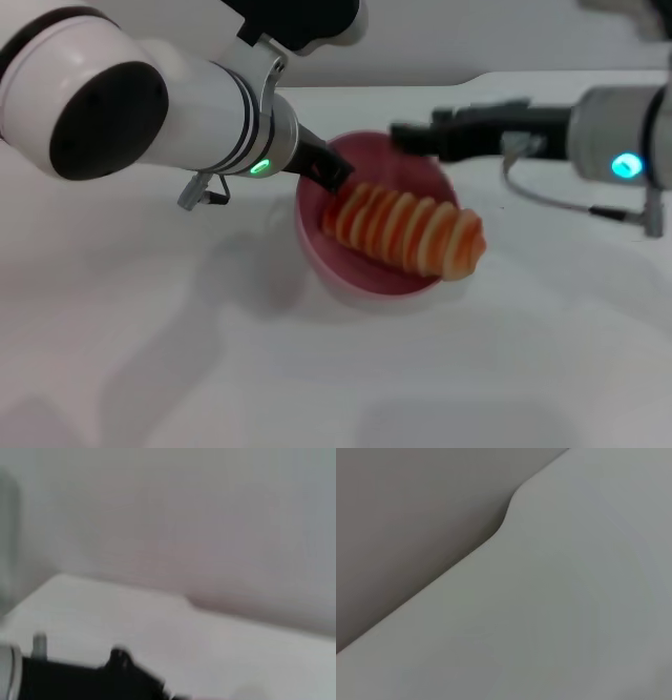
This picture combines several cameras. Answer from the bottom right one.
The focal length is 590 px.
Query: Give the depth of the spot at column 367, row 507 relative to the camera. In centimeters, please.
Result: 37.8 centimeters
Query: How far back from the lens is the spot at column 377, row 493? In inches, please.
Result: 14.8 inches
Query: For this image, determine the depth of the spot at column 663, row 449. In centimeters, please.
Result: 50.1 centimeters
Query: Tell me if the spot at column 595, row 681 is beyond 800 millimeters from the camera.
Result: No
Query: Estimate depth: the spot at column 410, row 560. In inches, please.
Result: 17.4 inches
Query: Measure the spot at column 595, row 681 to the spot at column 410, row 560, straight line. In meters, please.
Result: 0.164 meters
